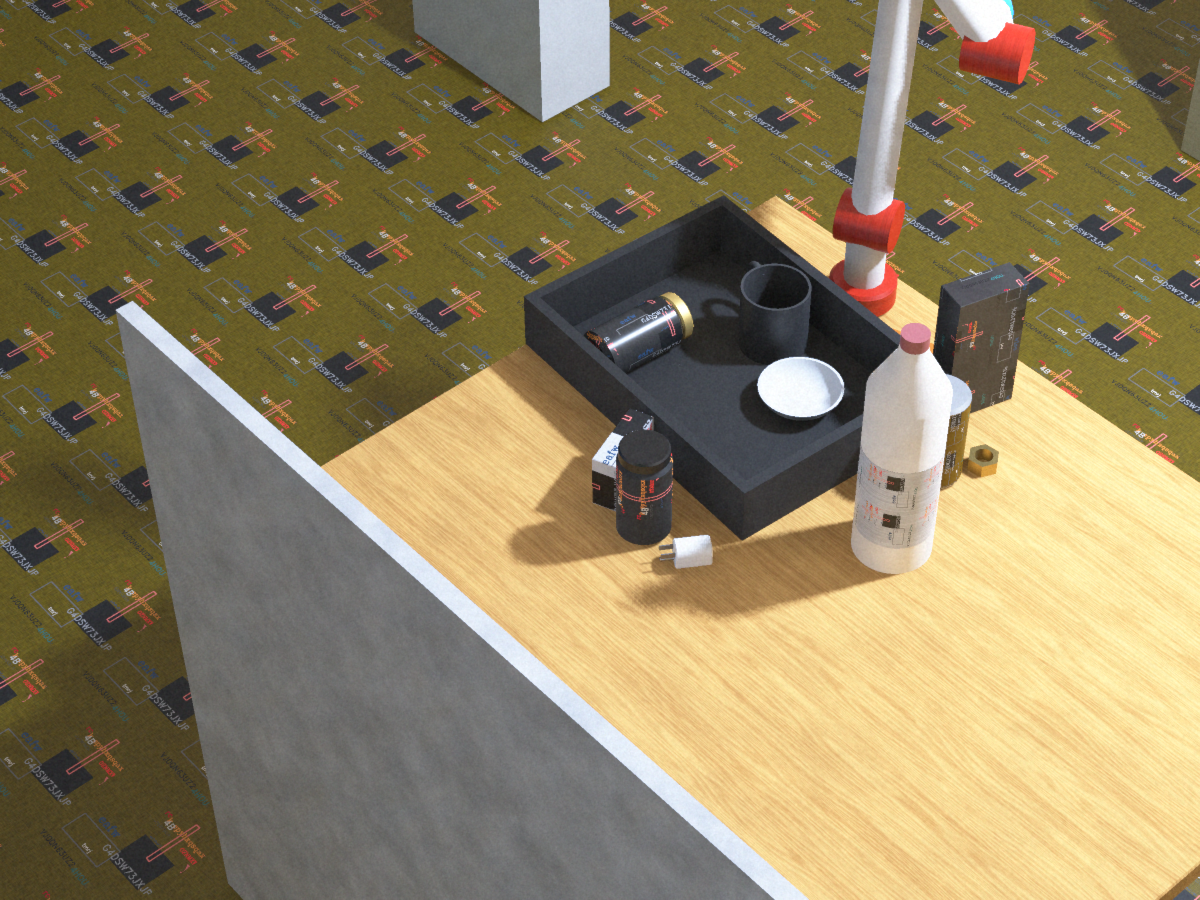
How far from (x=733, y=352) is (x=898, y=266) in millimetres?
1122

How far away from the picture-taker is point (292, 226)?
4.02 m

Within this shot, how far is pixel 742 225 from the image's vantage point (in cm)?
294.4

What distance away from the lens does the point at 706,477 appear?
2677 millimetres

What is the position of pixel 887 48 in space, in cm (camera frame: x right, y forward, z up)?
(31.8, 271.3, 44.3)

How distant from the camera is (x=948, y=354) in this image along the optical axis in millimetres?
2740

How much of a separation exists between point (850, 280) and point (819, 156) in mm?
1267

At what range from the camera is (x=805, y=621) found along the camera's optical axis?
8.511 feet

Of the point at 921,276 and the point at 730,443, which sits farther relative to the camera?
the point at 921,276

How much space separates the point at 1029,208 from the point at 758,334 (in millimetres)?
1339

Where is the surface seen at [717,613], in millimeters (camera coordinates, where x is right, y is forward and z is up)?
(125, 2603, -173)

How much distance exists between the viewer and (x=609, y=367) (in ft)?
9.06

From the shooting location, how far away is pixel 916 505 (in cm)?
256.8

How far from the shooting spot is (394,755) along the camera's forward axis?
7.963 ft

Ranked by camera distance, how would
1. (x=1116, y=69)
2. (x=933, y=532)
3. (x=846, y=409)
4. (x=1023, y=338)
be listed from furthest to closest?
(x=1116, y=69) > (x=1023, y=338) > (x=846, y=409) > (x=933, y=532)

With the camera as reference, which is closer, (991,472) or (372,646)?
(372,646)

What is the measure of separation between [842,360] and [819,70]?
1.55 metres
